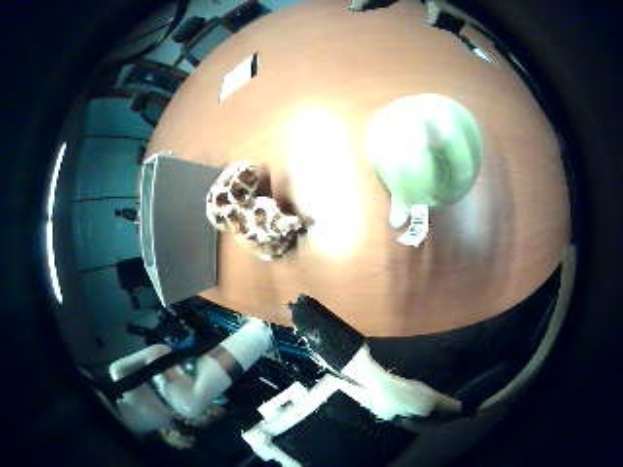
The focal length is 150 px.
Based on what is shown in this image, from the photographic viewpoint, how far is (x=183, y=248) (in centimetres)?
25.2

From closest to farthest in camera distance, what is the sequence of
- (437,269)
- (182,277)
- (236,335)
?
1. (437,269)
2. (182,277)
3. (236,335)

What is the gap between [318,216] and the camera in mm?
229

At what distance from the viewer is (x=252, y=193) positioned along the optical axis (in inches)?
7.63

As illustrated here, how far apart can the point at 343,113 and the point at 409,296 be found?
1.008 feet

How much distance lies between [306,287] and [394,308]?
0.503 ft

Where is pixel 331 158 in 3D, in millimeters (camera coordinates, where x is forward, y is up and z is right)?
(210, 109, 34)

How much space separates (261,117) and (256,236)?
250mm

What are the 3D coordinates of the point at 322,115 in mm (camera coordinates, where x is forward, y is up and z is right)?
(205, 191, 21)

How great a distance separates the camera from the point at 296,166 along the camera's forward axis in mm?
233

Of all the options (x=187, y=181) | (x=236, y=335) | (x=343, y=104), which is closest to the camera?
(x=343, y=104)

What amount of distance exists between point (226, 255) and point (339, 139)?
1.140ft

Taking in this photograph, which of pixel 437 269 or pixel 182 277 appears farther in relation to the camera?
pixel 182 277

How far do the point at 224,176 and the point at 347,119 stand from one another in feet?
0.69

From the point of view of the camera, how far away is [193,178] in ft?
0.78

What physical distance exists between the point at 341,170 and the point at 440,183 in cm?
14.3

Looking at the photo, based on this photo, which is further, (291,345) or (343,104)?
(291,345)

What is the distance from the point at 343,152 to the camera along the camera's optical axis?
0.663ft

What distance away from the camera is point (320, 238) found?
23.1 centimetres

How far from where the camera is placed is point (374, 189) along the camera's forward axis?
19.3 cm

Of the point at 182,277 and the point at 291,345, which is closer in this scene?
the point at 182,277

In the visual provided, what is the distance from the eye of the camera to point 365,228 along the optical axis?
0.20 metres

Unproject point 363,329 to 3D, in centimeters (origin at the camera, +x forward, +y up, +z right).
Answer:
(21.8, -17.8, 9.5)
